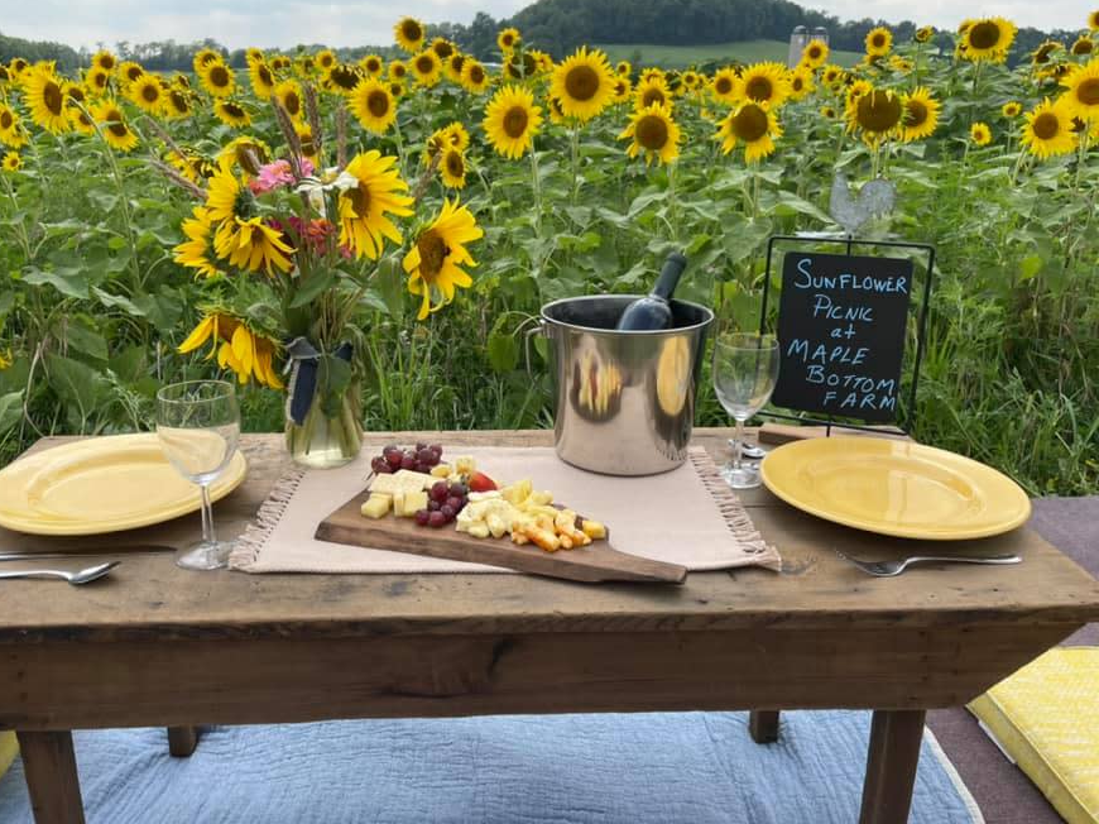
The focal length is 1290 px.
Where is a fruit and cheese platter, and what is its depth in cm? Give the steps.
Pixel: (480, 521)
Opposite edges: (359, 493), (685, 569)
Size in the image = sqrt((685 - 359)**2 + (569 - 493)**2) = 335 px
True size ~ 33.0 cm
Distance = focal length * true size / size in the image = 1290 * 33.0 / 335 = 127.1 cm
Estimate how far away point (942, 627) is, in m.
1.184
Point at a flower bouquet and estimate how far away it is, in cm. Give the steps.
Pixel: (313, 272)
Opposite edges: (298, 461), (313, 94)
Size in the image = sqrt((313 - 298)**2 + (461 - 94)**2) = 367 px
True size ~ 39.6 cm
Distance = focal length * true size / size in the image = 1290 * 39.6 / 367 = 139.2 cm
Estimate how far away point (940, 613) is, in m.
1.157
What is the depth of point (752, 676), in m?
1.203
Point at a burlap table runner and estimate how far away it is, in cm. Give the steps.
Pixel: (614, 501)
Opposite edges: (243, 535), (743, 512)
Size in the image = sqrt((743 - 243)**2 + (535 - 512)**2) = 501 px
True size ~ 51.3 cm
Distance = focal length * true size / size in the image = 1290 * 51.3 / 501 = 132.1 cm
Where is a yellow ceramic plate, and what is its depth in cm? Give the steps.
Pixel: (896, 487)
Opposite edges: (762, 466), (1030, 509)
Size in the image = sqrt((1030 - 762)**2 + (509 - 466)**2) = 271 px
True size ~ 28.6 cm
Distance = focal length * true size / size in the image = 1290 * 28.6 / 271 = 136.1 cm
